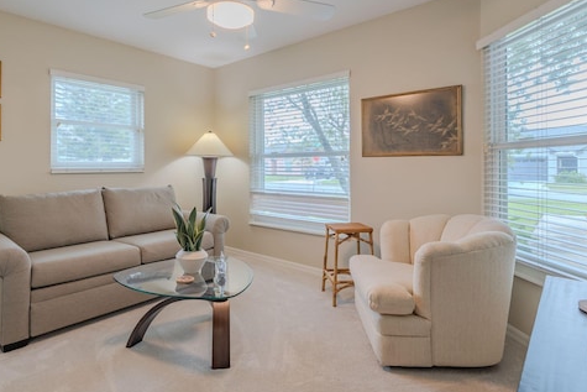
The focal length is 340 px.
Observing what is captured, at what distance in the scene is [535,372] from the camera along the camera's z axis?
31.1 inches

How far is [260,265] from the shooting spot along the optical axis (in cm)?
406

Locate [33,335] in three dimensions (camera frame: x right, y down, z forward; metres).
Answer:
(-1.75, 0.93, 2.19)

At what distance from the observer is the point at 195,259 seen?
228 cm

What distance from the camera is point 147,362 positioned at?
2.04 meters

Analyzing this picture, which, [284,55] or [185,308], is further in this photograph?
[284,55]

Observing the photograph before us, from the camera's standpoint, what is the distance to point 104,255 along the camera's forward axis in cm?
254

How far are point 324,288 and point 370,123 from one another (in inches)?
65.0

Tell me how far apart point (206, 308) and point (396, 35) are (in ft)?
9.66

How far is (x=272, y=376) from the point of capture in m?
1.98

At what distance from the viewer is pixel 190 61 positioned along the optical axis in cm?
425

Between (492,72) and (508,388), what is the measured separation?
2.08m

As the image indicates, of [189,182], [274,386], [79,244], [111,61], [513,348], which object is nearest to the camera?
[274,386]

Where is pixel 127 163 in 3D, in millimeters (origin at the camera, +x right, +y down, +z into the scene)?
(-1934, -378, 3739)

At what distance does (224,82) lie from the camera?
4.53 m

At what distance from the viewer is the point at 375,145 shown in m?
3.31

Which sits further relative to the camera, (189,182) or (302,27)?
(189,182)

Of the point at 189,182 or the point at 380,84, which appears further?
the point at 189,182

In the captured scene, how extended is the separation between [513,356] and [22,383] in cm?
286

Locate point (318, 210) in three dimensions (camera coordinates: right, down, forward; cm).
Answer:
(26, 15, 382)

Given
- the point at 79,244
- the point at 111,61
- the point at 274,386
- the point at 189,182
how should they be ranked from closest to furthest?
the point at 274,386 → the point at 79,244 → the point at 111,61 → the point at 189,182

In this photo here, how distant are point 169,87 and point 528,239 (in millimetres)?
3913

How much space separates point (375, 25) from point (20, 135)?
3499 millimetres
